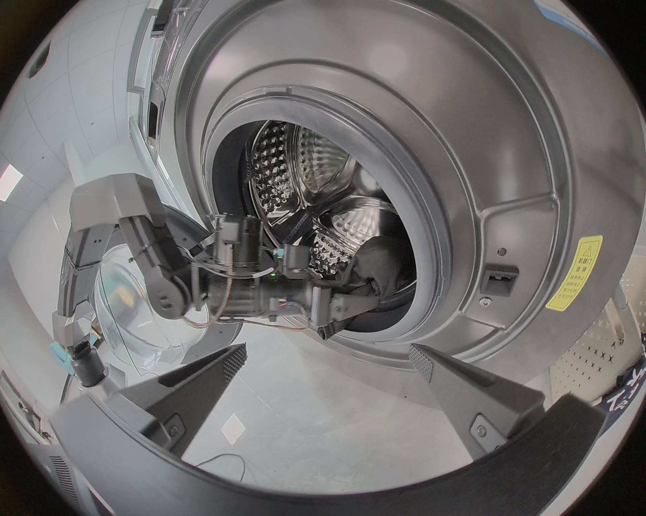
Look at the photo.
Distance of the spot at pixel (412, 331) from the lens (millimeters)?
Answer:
approx. 153 mm
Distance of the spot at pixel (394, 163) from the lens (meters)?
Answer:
approx. 0.074 m
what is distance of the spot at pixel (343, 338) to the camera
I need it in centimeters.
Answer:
approx. 30.4 cm
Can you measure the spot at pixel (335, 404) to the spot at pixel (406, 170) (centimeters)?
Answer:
approx. 54.8 cm
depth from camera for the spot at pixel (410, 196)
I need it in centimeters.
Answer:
approx. 7.9 cm
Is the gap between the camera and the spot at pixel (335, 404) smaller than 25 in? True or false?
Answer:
true
